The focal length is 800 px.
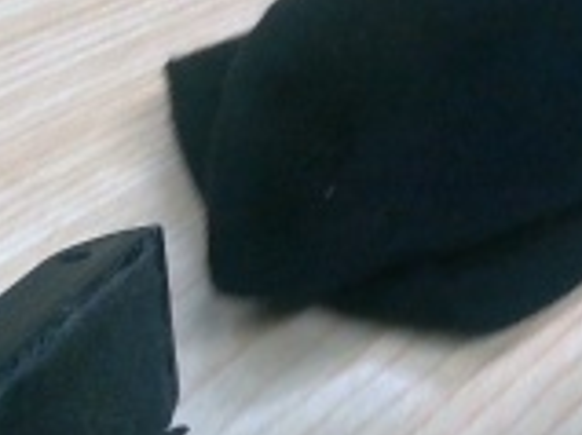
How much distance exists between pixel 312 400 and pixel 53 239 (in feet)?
0.18

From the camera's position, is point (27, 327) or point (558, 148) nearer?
point (27, 327)

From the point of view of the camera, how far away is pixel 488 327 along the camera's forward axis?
13.9 centimetres

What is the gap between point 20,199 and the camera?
154mm

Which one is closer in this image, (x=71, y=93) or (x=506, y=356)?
(x=506, y=356)

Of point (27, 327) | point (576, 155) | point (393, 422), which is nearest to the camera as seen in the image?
point (27, 327)

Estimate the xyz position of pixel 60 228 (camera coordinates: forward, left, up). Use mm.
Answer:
(151, 40, -2)

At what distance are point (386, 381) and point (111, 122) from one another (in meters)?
0.07

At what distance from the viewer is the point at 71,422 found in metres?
0.08

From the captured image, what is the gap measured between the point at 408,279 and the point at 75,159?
6.7cm

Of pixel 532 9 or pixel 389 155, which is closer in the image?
pixel 389 155

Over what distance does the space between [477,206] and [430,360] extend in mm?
30

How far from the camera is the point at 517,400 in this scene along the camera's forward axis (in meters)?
0.13

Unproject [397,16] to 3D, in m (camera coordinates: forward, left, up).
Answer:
(0.158, -0.022, 0.040)

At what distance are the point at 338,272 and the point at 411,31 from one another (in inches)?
2.11

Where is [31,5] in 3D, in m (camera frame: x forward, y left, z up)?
(0.183, 0.054, 0.045)

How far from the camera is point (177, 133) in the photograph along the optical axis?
0.16 meters

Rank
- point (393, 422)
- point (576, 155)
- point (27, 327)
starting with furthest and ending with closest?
1. point (576, 155)
2. point (393, 422)
3. point (27, 327)

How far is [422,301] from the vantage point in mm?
140

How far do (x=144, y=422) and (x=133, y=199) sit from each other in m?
0.07

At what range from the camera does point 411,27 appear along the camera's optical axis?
0.521 feet

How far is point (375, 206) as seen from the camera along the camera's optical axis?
142 mm

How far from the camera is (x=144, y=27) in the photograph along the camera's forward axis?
180 mm
